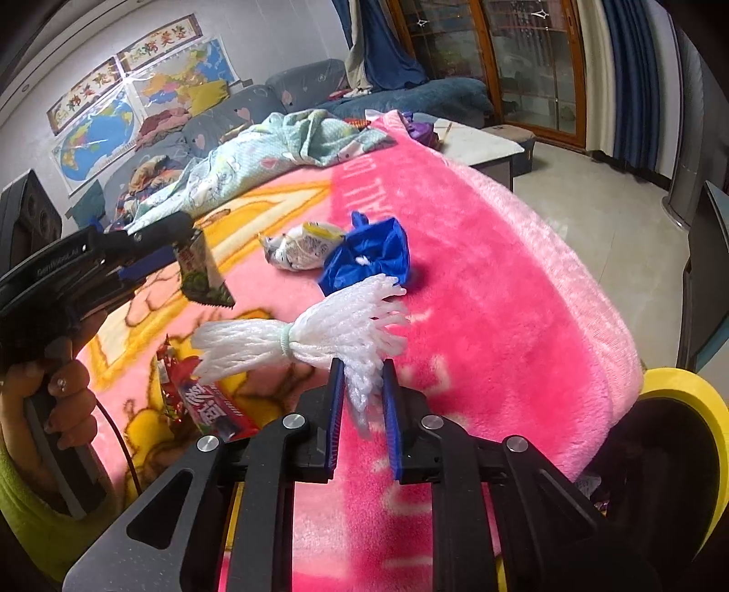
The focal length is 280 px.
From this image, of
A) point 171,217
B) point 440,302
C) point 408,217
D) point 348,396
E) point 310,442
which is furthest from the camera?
point 408,217

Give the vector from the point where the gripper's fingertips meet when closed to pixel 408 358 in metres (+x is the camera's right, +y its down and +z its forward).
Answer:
(0.026, -0.001, 0.033)

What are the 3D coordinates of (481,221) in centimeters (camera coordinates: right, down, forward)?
(10.7, -6.9, 22.7)

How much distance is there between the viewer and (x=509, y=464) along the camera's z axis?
57mm

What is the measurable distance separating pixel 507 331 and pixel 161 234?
8.48 inches

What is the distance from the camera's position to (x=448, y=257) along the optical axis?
8.27 inches

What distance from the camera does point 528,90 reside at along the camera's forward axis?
144.5 cm

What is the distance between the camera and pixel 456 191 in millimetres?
270

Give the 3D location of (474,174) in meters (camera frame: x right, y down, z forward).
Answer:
(0.134, -0.148, 0.290)

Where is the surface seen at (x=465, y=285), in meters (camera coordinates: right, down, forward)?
(0.072, -0.009, 0.185)

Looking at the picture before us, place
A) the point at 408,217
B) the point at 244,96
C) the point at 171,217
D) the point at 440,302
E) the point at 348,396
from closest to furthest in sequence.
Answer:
the point at 348,396
the point at 171,217
the point at 440,302
the point at 408,217
the point at 244,96

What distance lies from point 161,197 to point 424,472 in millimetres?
775

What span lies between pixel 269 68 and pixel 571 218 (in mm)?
3061

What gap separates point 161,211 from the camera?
478 mm

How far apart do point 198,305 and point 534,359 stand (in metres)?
0.31

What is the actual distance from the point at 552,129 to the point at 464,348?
2.38 m

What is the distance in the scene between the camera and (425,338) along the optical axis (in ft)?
0.55

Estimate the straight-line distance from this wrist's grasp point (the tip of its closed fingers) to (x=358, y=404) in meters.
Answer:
0.02

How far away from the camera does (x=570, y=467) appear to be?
0.296ft

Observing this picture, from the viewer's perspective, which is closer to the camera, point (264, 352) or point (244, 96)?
point (264, 352)

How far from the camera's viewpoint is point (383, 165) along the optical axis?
373mm

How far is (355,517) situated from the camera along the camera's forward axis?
0.352 feet

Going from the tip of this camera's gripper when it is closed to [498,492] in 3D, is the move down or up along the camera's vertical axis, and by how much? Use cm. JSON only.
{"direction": "down", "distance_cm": 1.7}

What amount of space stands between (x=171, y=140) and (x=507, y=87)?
287.0 cm

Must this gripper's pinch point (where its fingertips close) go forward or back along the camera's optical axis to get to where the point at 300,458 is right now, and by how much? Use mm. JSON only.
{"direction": "back", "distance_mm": 63}

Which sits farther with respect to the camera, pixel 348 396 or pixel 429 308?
pixel 429 308

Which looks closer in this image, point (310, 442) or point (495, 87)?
point (310, 442)
